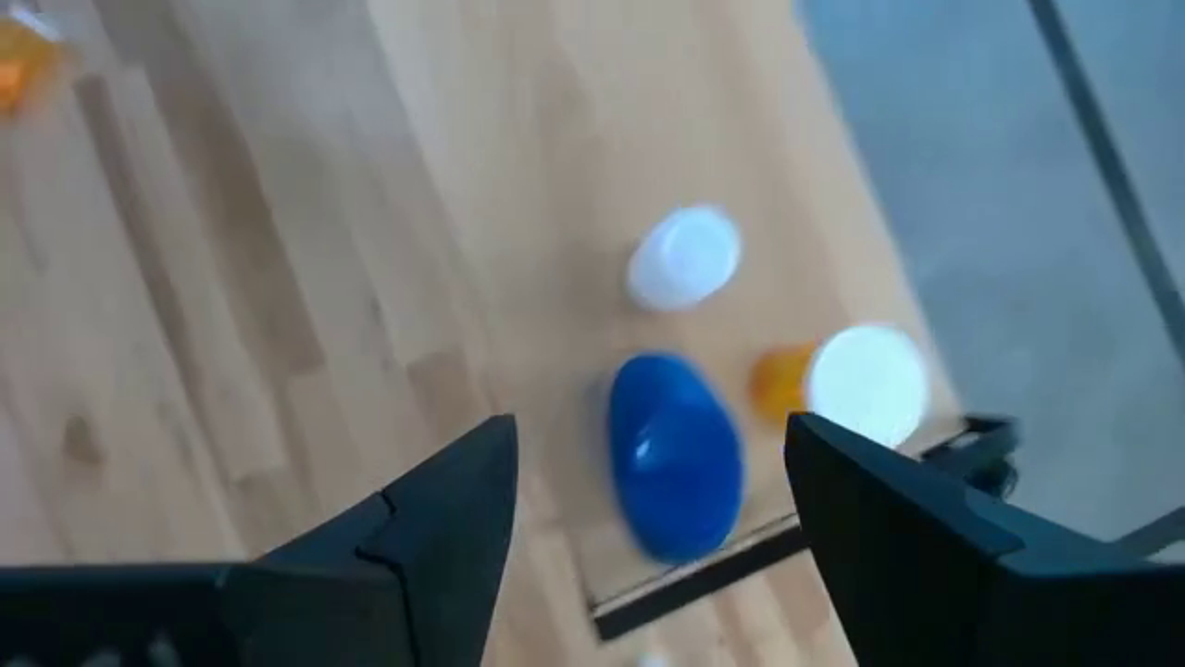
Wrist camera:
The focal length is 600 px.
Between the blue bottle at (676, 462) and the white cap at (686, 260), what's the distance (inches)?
Somewhere around 3.0 inches.

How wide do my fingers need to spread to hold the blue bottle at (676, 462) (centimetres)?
Around 4.0 centimetres across.

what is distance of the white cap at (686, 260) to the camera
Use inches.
The depth is 8.5 inches.

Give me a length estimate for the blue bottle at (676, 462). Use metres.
I'd say 0.066 metres.

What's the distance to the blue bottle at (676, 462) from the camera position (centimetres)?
That's 17.7 centimetres.

